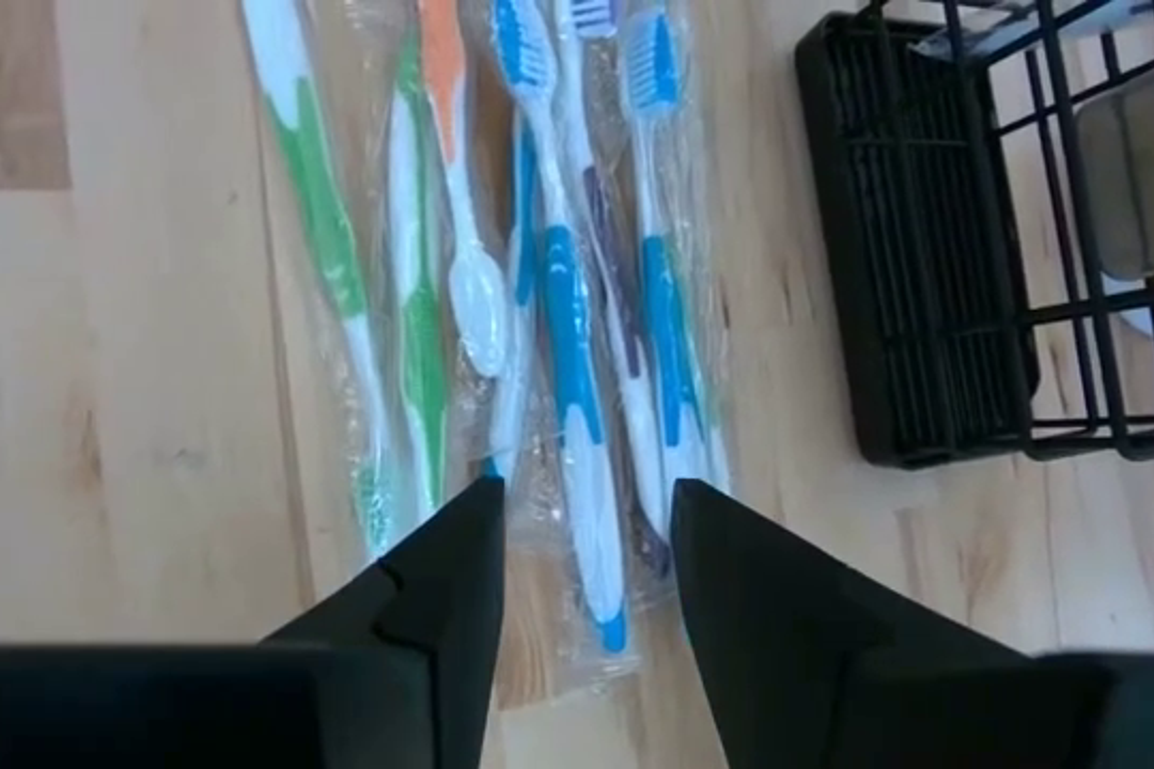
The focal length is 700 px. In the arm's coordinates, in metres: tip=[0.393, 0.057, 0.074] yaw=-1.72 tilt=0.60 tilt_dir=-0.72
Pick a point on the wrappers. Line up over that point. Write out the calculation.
Wrappers: pixel (543, 342)
Where the gripper would land: (454, 494)
Offset right in the image ≈ 0.021 m
Offset up in the image ≈ 0.041 m
Image right, in the arm's axes = (cos(yaw), sin(yaw)) = (cos(-1.72), sin(-1.72)) = (-0.149, -0.989)
Image up, in the arm's axes = (-sin(yaw), cos(yaw)) = (0.989, -0.149)
Move = offset right · image right + offset up · image up = 0.021 · (-0.149, -0.989) + 0.041 · (0.989, -0.149) = (0.037, -0.027) m
Target = tip + move = (0.393, 0.057) + (0.037, -0.027) = (0.430, 0.030) m
Distance to move = √(0.037² + (-0.027)²) = 0.046 m
Lined up to begin with (within 0.02 m)? 0.046 ≥ 0.02, so no
